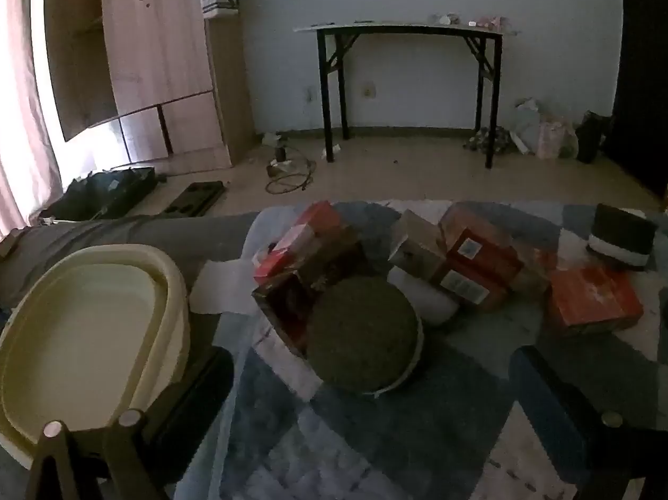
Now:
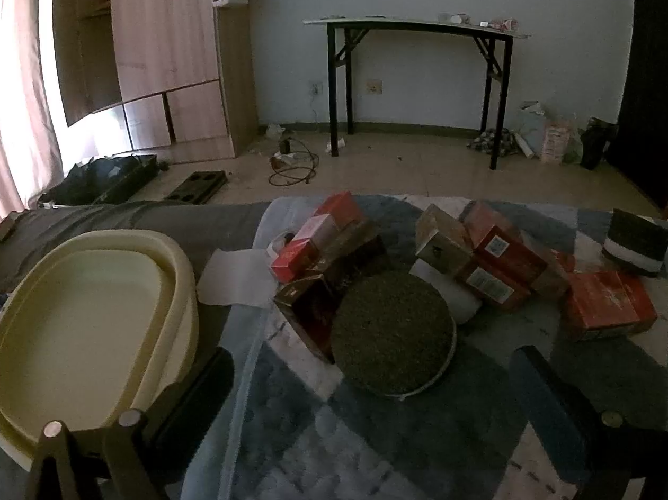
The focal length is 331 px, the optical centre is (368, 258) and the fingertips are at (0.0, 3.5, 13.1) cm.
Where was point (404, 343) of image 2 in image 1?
[374, 343]
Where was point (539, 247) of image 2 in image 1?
[520, 246]
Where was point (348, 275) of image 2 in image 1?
[328, 281]
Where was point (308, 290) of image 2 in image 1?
[288, 296]
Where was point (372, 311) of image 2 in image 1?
[344, 314]
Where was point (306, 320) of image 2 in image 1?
[289, 325]
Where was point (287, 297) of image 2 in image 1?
[267, 303]
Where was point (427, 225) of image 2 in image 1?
[401, 230]
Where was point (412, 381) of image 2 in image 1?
[384, 379]
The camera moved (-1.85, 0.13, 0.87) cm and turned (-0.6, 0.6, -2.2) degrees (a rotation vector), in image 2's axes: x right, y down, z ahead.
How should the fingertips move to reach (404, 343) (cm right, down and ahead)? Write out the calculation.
Match in image 1: (374, 343)
Lens distortion: small
Without the rotation = (374, 343) rotated by (0.6, -0.6, 2.2) degrees = (367, 339)
Disparity in x = 367 - 404 = -37 px
Pixels from centre = 367 - 368 = -1 px
Depth = (focal length * move right - pixels from centre * move ahead) / disparity = (331 * (-1.85) - (-1) * 0.87) / (-37) = (-612.35 - (-0.87)) / (-37) = -611.48 / (-37) = 16.5 cm
Right of the camera ~ 1.8 cm
Down from the camera ~ 4.4 cm
From the fingertips = (right, down, depth) - fingertips = (1.8, 4.4, 16.5) - (0.0, 3.5, 13.1) = (1.8, 0.9, 3.4) cm
Would the fingertips close on that exact spot? no
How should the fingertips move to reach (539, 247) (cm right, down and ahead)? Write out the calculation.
Match in image 1: (520, 246)
Lens distortion: too large to triangulate
Depth by eye ~ 23.1 cm
Right of the camera ~ 13.2 cm
Down from the camera ~ -0.9 cm
From the fingertips = (right, down, depth) - fingertips = (13.2, -0.9, 23.1) - (0.0, 3.5, 13.1) = (13.2, -4.4, 10.0) cm
Would the fingertips close on that exact spot? no
